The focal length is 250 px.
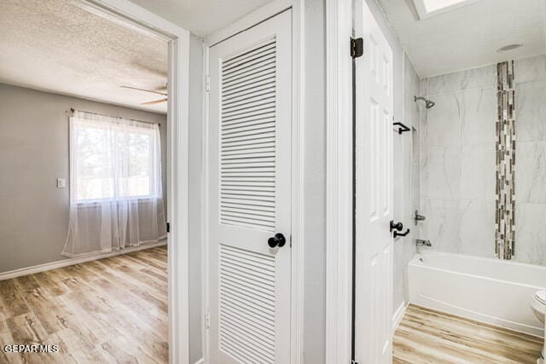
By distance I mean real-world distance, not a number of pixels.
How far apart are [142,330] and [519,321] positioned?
312 centimetres

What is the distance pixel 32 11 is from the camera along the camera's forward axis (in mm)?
1755

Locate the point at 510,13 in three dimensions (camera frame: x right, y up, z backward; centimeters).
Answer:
(167, 119, -177)

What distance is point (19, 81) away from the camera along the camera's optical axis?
10.2 ft

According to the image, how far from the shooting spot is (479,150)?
8.79 feet

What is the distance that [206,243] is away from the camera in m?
1.65

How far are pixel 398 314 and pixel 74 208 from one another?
4.33 meters

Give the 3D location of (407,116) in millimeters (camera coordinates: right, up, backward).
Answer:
(1273, 622, -2395)

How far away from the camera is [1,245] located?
319 centimetres

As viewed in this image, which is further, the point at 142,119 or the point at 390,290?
the point at 142,119

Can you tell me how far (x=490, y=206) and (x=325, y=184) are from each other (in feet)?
8.27

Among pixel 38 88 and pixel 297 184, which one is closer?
pixel 297 184

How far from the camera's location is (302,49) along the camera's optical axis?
46.9 inches

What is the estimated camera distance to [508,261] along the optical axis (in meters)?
2.52

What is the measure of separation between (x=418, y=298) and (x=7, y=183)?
5.03 metres

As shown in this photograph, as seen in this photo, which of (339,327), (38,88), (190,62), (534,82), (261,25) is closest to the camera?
(339,327)

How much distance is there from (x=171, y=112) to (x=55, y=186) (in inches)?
128

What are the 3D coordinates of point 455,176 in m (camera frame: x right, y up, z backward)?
(2.01, 0.07, -2.79)

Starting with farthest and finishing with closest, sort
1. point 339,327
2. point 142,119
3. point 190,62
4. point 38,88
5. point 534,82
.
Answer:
point 142,119 → point 38,88 → point 534,82 → point 190,62 → point 339,327

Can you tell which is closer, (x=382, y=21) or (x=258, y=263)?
(x=258, y=263)

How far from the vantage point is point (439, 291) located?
7.92ft

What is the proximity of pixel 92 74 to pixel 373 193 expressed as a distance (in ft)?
10.9

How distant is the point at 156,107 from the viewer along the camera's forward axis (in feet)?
14.2
